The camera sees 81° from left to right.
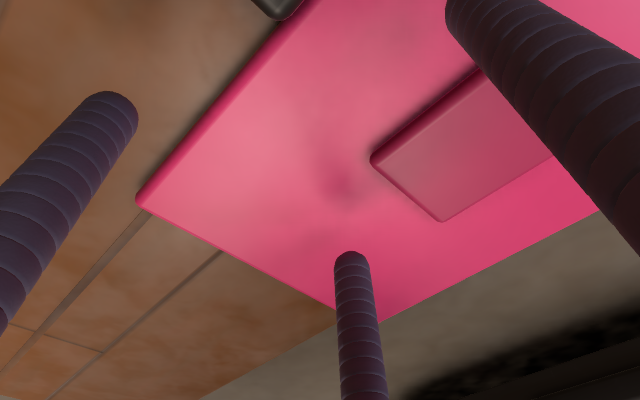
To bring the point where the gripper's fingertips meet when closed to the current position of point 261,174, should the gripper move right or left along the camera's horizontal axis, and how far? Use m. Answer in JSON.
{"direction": "left", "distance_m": 0.025}

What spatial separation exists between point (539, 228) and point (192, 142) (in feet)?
0.628

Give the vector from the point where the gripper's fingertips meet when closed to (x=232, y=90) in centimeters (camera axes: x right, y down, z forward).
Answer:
(-3.2, -2.4, 1.4)

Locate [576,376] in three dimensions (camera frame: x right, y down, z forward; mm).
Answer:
(264, 182, 386)

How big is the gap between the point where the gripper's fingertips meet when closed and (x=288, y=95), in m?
0.028

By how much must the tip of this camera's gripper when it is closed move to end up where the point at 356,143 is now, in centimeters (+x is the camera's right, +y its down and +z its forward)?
(2.0, -0.5, 3.2)

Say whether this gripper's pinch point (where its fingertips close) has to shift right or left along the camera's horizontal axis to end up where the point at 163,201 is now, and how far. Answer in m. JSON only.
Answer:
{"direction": "left", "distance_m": 0.076}

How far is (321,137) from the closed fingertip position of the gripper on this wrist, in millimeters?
30

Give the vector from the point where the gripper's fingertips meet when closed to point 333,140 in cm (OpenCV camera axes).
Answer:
(1.0, -0.6, 3.0)

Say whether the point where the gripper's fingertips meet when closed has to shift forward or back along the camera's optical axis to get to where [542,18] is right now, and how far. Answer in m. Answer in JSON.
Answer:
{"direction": "back", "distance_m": 0.070}

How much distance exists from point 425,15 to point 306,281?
16.5 cm

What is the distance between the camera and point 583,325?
41.7cm

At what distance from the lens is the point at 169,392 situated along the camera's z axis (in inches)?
14.81

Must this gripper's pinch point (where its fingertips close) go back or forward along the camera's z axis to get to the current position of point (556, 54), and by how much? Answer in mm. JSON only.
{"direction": "back", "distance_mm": 79}

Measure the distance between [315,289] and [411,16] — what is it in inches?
6.73

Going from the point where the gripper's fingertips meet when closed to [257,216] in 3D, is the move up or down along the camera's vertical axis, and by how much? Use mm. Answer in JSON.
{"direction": "down", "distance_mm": 30}

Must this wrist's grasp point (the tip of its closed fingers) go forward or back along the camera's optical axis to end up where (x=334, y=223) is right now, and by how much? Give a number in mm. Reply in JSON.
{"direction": "forward", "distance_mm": 66}

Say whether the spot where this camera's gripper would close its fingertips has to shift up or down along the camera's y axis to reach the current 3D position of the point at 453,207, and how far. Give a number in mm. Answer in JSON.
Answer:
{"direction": "down", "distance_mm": 25}

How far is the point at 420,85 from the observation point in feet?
0.502

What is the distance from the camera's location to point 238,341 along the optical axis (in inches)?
12.25
